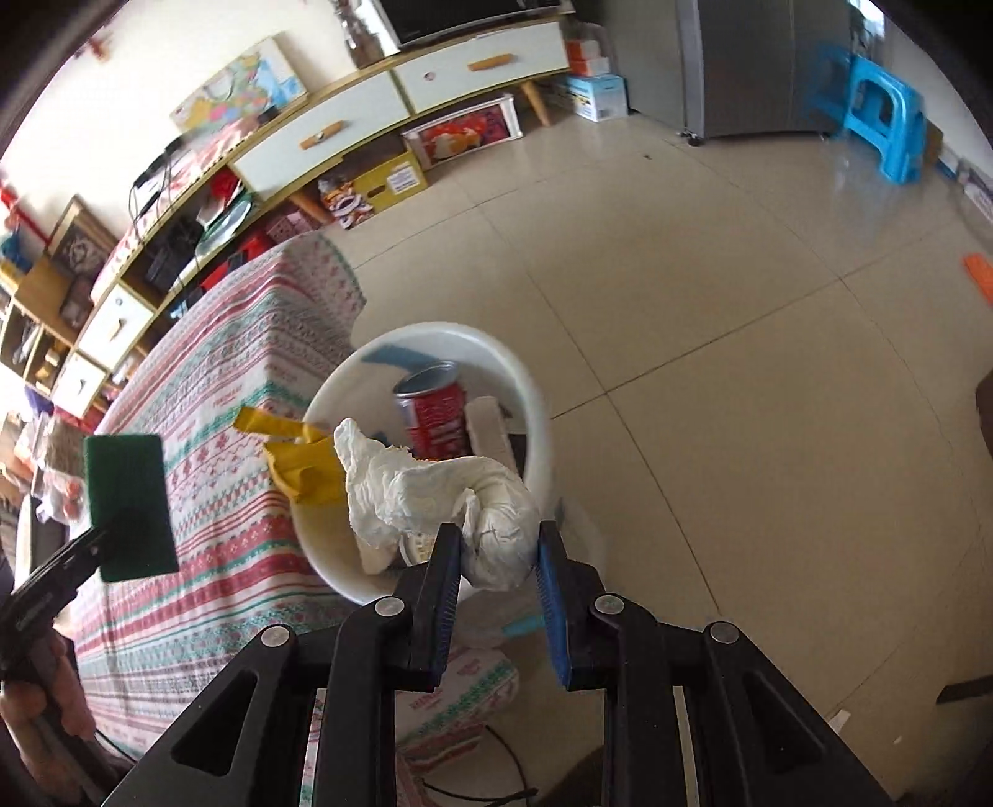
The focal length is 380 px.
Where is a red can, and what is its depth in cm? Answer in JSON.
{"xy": [429, 396], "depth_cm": 24.4}
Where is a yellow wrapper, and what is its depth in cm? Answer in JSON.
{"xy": [308, 472], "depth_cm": 20.6}
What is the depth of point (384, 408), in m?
0.30
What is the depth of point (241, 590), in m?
0.21
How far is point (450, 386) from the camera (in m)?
0.25
